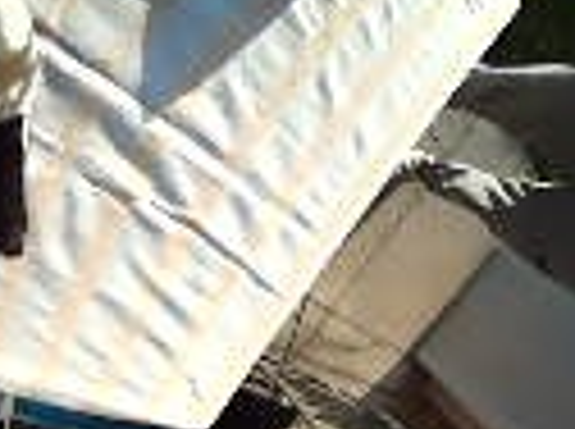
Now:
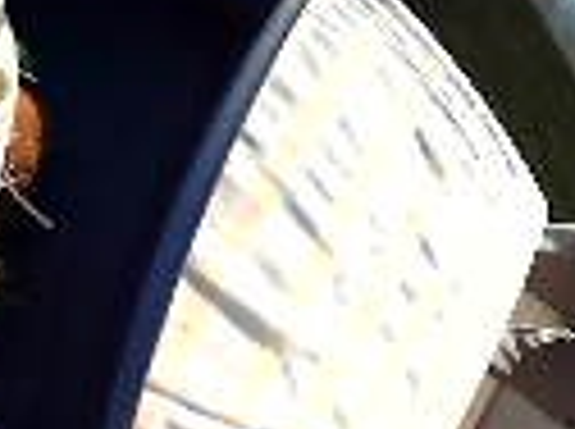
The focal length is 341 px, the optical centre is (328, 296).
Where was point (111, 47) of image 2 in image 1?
out of view
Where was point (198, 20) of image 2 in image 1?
out of view
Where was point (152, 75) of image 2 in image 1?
out of view
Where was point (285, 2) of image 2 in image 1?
out of view
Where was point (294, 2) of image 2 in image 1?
out of view
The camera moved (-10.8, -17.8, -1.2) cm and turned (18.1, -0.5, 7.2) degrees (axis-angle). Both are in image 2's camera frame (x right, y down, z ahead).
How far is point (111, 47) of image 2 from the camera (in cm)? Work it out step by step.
In image 1: out of view, so can't triangulate
Estimated depth ~ 16.5 cm
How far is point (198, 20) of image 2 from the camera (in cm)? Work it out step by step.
In image 1: out of view, so can't triangulate
Estimated depth ~ 18.7 cm
